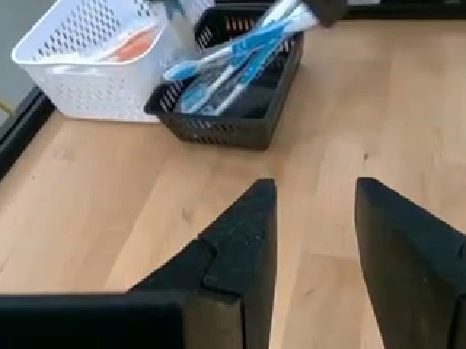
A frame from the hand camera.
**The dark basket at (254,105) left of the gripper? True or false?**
True

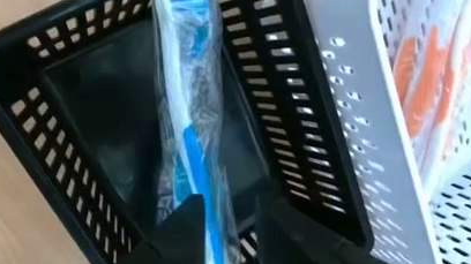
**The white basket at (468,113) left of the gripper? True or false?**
False

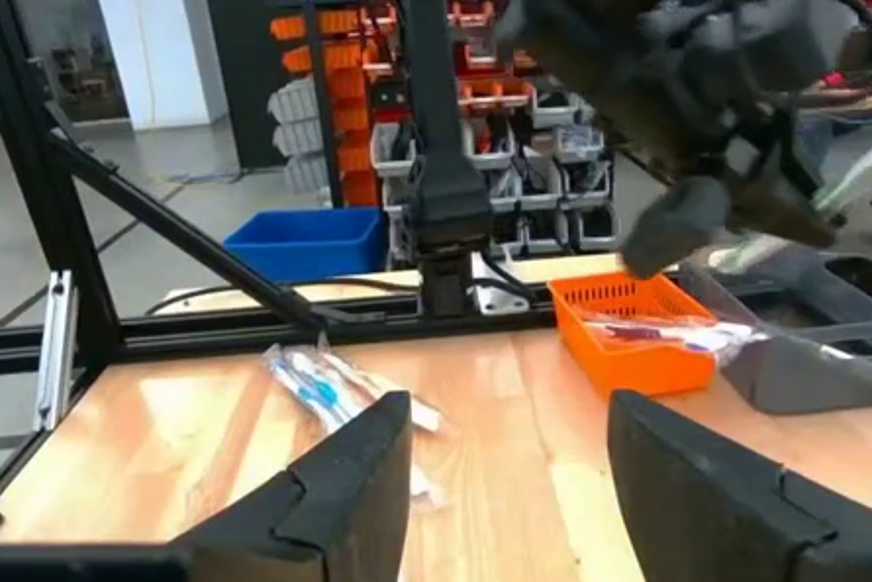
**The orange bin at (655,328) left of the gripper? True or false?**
False

